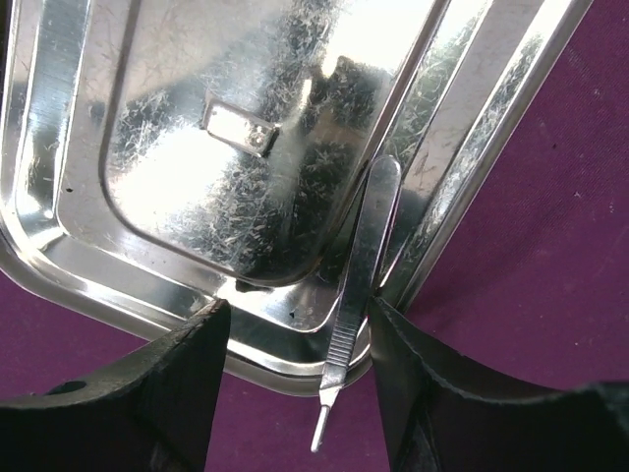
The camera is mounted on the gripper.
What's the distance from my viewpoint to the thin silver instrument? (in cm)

~13.7 cm

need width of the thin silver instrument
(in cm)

~1.1 cm

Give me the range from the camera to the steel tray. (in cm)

~13.9 cm

